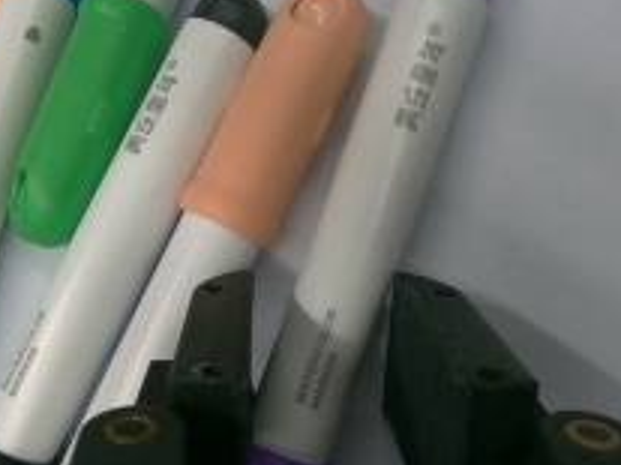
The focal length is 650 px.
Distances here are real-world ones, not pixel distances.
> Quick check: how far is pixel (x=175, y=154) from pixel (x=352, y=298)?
Best guess: 4.1 cm.
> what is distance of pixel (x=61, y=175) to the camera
11.3 cm from the camera.
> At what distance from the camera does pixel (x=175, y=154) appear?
It's about 11.3 cm away.
